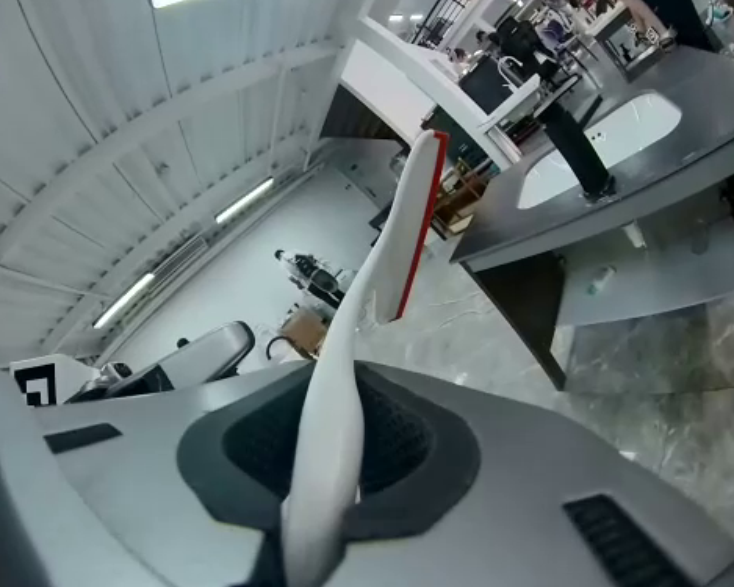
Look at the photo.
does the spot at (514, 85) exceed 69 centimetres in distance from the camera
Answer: yes
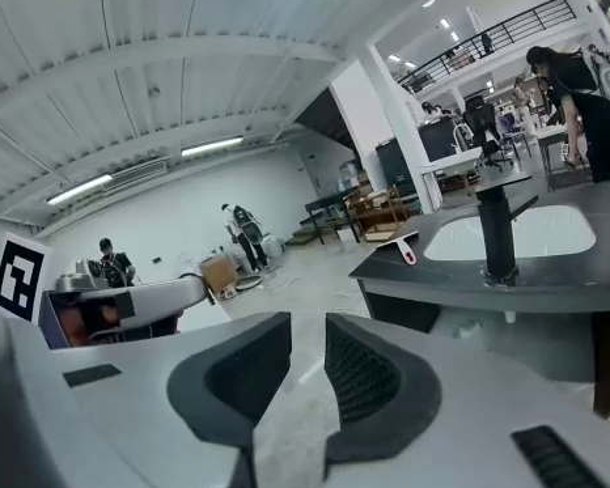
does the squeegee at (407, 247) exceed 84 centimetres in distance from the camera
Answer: no
